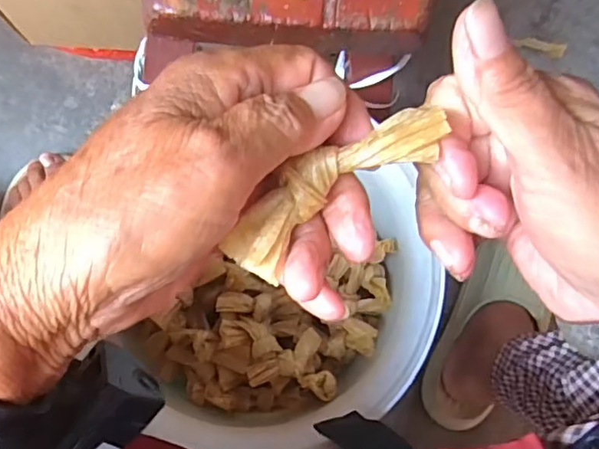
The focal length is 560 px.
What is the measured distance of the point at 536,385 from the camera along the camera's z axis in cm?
45.2

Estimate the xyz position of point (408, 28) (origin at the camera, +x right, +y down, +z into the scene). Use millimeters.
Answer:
(44, -79, 224)

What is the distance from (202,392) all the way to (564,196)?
0.358 metres

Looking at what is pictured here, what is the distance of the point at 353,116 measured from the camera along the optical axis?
197mm

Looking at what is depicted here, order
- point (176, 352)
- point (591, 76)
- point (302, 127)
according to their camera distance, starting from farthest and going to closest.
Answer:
point (591, 76)
point (176, 352)
point (302, 127)

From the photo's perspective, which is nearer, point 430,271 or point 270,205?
point 270,205

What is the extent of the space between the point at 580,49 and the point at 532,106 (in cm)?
62.7

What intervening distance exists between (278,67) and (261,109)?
0.083ft

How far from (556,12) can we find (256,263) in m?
0.678

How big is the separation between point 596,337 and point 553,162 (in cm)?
6.5

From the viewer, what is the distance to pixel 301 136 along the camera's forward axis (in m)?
0.172

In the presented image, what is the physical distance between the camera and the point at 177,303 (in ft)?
1.511

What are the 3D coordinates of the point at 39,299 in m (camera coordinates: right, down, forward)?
(-0.069, 0.020, 0.148)

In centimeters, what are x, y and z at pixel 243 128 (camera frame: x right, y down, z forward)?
(-1.6, -2.8, 16.0)

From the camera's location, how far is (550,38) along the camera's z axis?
0.697 m

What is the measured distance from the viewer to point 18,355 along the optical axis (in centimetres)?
15.6

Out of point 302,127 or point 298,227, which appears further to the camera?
point 298,227

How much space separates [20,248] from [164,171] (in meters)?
0.043

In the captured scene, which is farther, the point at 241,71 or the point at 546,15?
the point at 546,15

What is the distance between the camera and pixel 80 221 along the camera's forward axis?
0.480ft

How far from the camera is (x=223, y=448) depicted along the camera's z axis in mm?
373

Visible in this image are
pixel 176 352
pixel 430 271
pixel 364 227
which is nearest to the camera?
pixel 364 227

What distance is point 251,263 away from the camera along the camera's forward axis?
18.3 centimetres
